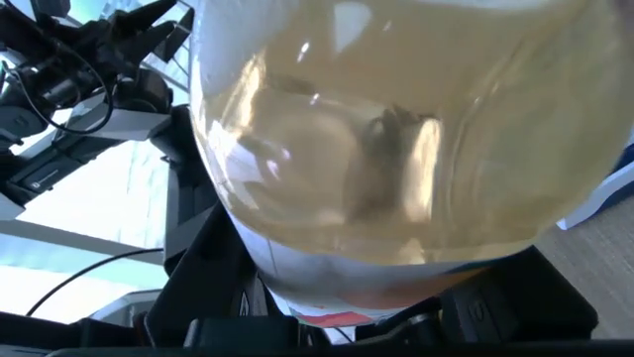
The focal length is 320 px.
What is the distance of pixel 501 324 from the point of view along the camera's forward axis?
7.0 cm

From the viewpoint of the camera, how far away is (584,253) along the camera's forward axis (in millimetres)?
279

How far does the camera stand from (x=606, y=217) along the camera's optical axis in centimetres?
27.8

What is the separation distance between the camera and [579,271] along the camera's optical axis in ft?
0.91

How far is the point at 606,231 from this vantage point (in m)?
0.28

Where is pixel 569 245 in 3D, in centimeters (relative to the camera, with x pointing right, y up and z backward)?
(22.6, -6.1, -28.8)

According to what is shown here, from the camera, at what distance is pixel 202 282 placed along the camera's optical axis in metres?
0.07

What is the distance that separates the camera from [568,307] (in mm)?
65

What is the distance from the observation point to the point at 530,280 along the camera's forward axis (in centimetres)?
7.2

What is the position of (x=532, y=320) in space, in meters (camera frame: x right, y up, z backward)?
(0.043, -0.029, -0.064)

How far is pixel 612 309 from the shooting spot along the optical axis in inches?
10.03

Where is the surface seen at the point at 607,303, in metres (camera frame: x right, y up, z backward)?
(0.233, -0.101, -0.258)
